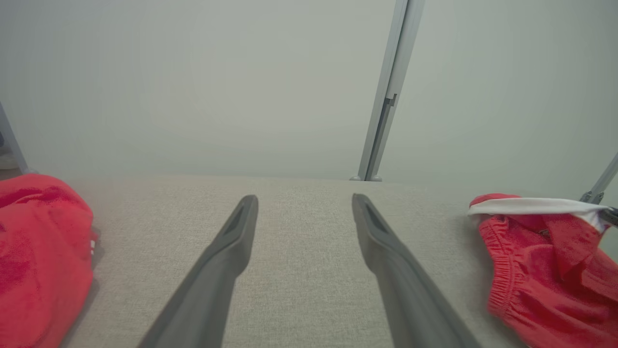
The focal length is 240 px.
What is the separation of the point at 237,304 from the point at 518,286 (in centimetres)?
24.4

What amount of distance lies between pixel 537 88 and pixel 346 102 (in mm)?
602

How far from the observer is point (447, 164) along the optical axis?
0.799m

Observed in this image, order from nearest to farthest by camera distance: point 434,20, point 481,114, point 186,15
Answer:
1. point 186,15
2. point 434,20
3. point 481,114

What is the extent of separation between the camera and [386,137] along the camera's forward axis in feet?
2.408

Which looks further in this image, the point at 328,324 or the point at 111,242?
the point at 111,242

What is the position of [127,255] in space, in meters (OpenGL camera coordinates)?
(-0.188, -0.073, -0.240)

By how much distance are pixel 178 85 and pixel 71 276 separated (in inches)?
20.88

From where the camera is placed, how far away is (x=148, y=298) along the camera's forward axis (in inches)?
7.99

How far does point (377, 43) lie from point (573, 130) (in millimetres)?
789

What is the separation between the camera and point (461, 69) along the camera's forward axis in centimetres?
65.2

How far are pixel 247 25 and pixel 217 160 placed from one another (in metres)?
0.356

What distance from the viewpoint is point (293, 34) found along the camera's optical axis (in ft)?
1.841

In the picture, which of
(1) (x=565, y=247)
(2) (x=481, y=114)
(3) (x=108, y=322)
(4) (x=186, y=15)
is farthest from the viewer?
(2) (x=481, y=114)

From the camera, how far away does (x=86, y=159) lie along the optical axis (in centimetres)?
63.6

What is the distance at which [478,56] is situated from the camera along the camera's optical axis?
637 mm

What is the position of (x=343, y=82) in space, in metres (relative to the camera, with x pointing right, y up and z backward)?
(0.092, 0.274, -0.631)

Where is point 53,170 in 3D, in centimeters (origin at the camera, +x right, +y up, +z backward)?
(-71.9, 4.1, -63.5)

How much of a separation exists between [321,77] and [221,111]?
0.911ft

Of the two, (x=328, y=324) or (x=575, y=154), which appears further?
(x=575, y=154)

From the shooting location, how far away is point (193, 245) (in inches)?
10.32

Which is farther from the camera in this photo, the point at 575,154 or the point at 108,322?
the point at 575,154

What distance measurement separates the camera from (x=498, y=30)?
23.92 inches
